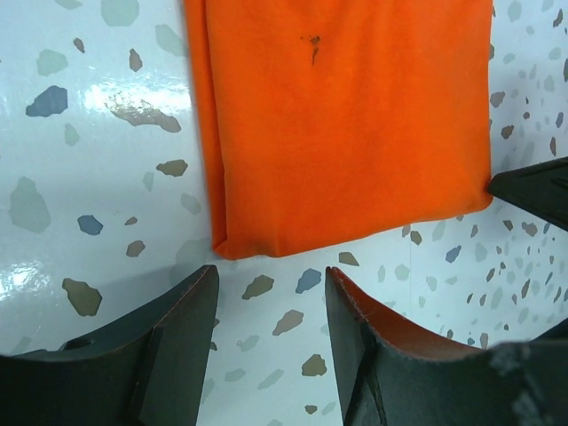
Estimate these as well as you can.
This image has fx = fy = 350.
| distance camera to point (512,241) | 312 mm. |
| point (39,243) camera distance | 134 mm. |
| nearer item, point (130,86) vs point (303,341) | Point (130,86). |
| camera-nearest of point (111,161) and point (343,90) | Point (111,161). |
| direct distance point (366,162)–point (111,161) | 124 mm. |
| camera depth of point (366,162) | 188 mm. |
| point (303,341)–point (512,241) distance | 228 mm. |
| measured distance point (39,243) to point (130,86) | 73 mm. |
